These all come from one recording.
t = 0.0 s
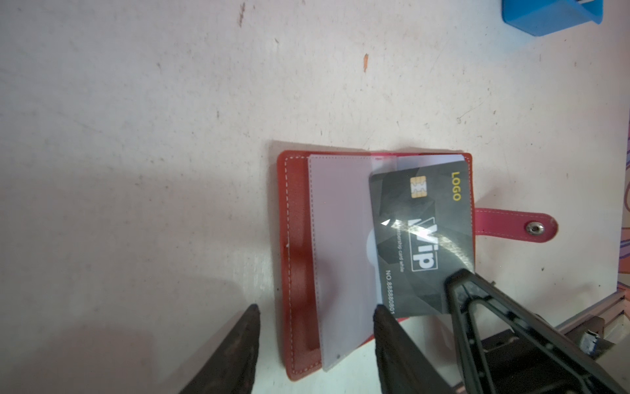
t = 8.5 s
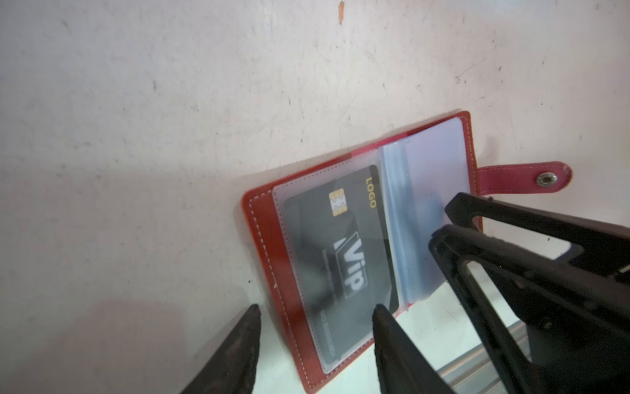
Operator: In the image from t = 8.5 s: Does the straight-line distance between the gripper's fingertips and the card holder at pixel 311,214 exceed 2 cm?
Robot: Yep
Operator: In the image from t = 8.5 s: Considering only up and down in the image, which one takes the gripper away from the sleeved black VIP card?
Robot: Down
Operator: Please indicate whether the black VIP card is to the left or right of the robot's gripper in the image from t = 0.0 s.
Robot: Right
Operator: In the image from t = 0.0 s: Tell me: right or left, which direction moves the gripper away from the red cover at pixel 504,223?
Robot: Left
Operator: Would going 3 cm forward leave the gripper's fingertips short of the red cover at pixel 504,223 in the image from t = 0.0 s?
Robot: Yep
